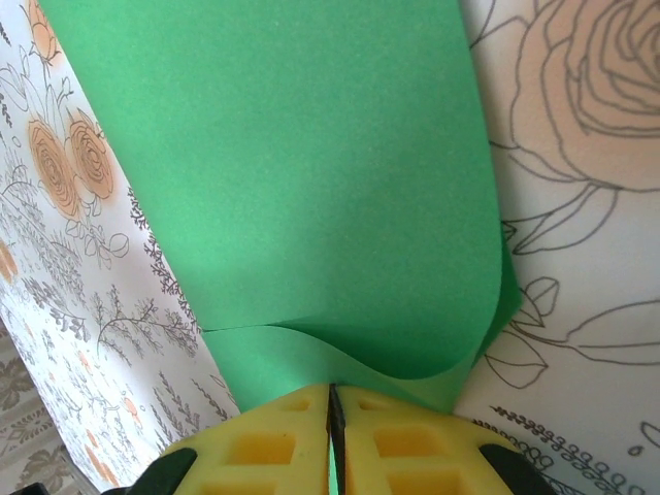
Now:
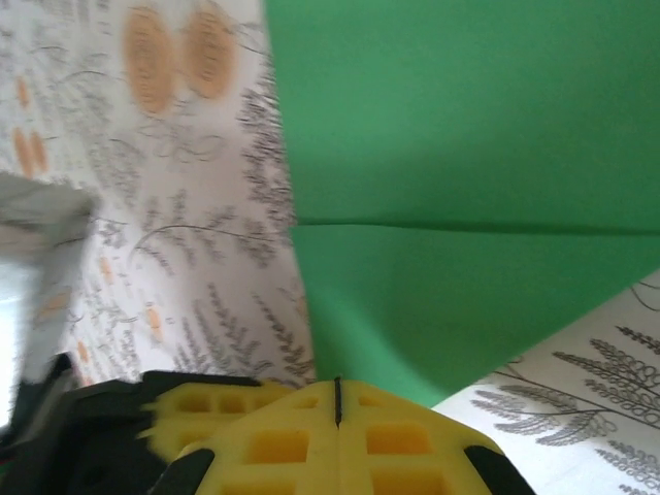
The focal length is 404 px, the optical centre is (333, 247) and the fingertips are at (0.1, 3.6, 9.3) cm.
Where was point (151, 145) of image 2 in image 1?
[79, 246]
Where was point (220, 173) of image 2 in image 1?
[134, 268]
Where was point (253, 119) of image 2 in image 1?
[140, 215]
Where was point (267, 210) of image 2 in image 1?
[178, 301]
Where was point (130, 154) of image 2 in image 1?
[68, 254]
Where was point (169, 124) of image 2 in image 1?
[85, 225]
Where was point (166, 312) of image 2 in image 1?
[137, 400]
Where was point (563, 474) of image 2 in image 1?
out of view
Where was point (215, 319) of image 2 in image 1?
[173, 405]
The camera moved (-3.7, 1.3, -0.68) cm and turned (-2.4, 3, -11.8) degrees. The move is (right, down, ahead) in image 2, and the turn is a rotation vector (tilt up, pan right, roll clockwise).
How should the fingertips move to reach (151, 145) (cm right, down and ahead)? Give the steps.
Match in image 1: (79, 246)
Lens distortion: small
With the camera's turn undone = (79, 246) rotated by (2.4, -3, 11.8) degrees = (55, 173)
Parallax in x = 55 - 151 = -96 px
Pixels from centre = 55 - 333 = -278 px
Depth = (focal length * move right - pixels from centre * move ahead) / parallax = (404 * (-3.7) - (-278) * (-0.68)) / (-96) = (-1494.8 - 189.04) / (-96) = -1683.84 / (-96) = 17.5 cm
Right of the camera = (x - centre x) * depth / focal length = (151 - 333) * 17.5 / 404 = -7.9 cm
Down from the camera = (y - centre y) * depth / focal length = (145 - 247) * 17.5 / 404 = -4.4 cm
Offset = (right, down, depth) - fingertips = (-7.9, -4.4, 17.5) - (0.1, 3.6, 9.3) = (-8.0, -8.0, 8.2) cm
Between the fingers? no
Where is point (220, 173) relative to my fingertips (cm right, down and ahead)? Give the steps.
Match in image 1: (134, 268)
Lens distortion: small
With the camera's turn undone = (134, 268) rotated by (2.4, -3, 11.8) degrees = (109, 207)
Parallax in x = 109 - 220 = -111 px
Pixels from centre = 109 - 333 = -224 px
Depth = (focal length * move right - pixels from centre * move ahead) / parallax = (404 * (-3.7) - (-224) * (-0.68)) / (-111) = (-1494.8 - 152.32) / (-111) = -1647.12 / (-111) = 14.8 cm
Right of the camera = (x - centre x) * depth / focal length = (220 - 333) * 14.8 / 404 = -4.1 cm
Down from the camera = (y - centre y) * depth / focal length = (173 - 247) * 14.8 / 404 = -2.7 cm
Offset = (right, down, depth) - fingertips = (-4.1, -2.7, 14.8) - (0.1, 3.6, 9.3) = (-4.2, -6.3, 5.5) cm
Between the fingers? no
